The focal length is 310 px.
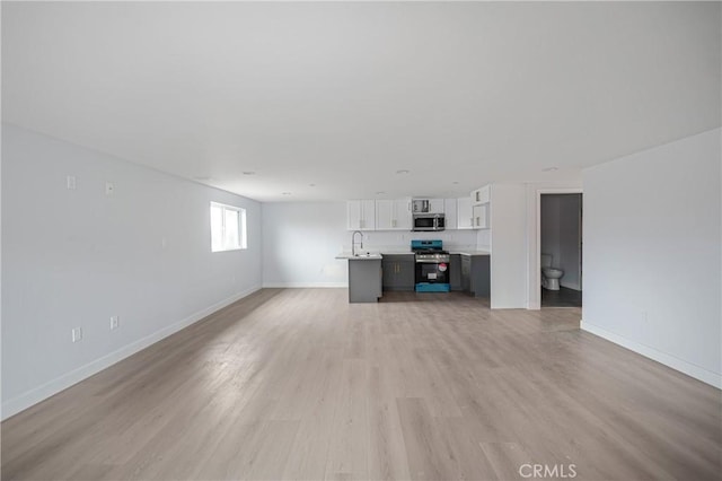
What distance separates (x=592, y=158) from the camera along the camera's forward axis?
3711 millimetres

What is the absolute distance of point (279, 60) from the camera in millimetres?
1569

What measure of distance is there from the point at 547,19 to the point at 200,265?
210 inches

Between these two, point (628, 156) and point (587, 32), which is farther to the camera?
point (628, 156)

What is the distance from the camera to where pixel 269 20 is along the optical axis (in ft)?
4.25

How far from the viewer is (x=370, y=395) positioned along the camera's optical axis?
2615 millimetres

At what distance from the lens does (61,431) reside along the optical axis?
7.13 feet

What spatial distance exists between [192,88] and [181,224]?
334 centimetres

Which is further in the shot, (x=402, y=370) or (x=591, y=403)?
(x=402, y=370)

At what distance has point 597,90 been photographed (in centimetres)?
195

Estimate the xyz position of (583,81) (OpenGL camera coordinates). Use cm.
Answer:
(131, 93, -183)

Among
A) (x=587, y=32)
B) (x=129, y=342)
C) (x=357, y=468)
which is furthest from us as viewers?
(x=129, y=342)

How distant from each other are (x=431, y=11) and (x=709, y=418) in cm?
330

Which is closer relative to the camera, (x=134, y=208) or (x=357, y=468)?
(x=357, y=468)

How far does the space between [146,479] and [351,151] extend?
9.69 ft

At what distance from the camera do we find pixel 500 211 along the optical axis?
557 cm

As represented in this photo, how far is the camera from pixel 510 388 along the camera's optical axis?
106 inches

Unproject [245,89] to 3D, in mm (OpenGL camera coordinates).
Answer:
(-698, 910, -1878)

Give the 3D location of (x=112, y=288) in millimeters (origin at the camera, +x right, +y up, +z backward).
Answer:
(-2684, -517, -3355)

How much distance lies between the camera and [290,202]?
314 inches

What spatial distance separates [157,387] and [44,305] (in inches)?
46.0

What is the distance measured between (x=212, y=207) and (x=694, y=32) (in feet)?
21.3

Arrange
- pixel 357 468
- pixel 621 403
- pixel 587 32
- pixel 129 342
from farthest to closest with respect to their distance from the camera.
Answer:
pixel 129 342, pixel 621 403, pixel 357 468, pixel 587 32
